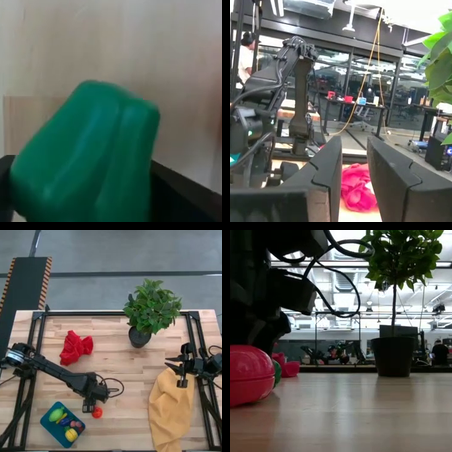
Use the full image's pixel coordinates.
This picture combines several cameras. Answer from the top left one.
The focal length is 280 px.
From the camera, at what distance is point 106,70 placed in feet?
0.395

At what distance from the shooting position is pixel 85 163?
8.1 centimetres

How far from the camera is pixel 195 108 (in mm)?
129

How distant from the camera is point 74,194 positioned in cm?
7.8

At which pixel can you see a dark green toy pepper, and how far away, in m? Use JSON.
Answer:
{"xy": [85, 173], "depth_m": 0.080}

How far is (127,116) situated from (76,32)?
0.161 ft

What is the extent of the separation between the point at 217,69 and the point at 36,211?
0.094 metres

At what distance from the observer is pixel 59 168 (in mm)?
79

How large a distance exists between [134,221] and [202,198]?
0.79 inches

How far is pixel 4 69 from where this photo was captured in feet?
0.372

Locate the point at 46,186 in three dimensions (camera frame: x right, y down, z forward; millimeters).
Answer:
(-18, 21, 77)

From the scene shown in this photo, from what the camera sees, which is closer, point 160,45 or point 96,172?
point 96,172

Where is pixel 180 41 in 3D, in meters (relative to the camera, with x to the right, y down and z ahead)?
(0.028, -0.028, 0.124)

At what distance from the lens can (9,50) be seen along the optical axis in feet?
0.369

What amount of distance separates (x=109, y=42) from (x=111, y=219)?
0.231 feet

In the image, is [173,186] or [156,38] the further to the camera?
[156,38]

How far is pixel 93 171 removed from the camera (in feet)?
0.265
